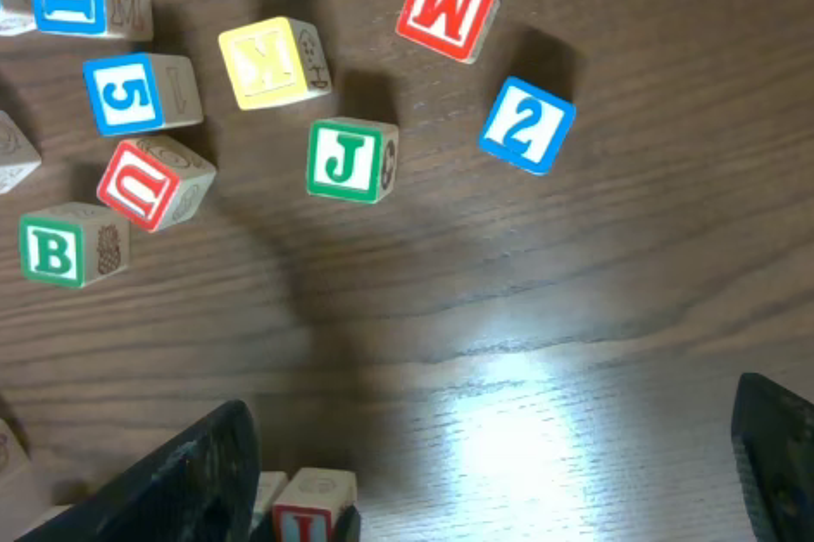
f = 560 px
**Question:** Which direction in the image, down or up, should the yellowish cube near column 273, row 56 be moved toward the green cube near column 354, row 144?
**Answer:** down

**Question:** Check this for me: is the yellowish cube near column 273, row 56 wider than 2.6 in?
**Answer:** no

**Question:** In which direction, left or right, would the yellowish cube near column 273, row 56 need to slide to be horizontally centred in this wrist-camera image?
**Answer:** right

